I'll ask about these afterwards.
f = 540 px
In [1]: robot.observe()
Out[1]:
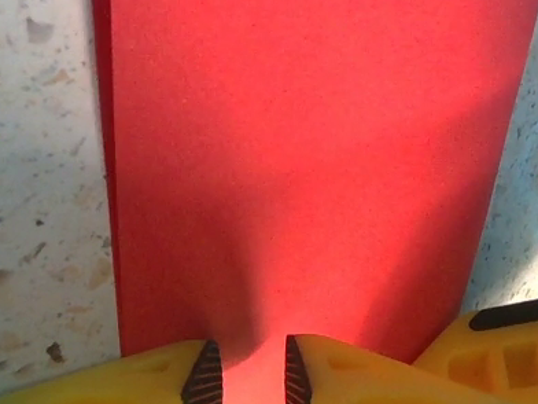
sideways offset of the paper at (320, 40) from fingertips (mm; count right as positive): +12
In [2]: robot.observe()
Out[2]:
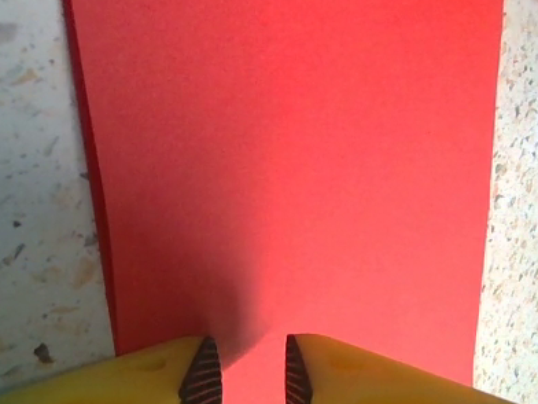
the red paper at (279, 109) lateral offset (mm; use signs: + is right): +5
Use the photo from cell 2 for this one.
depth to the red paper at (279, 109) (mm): 88
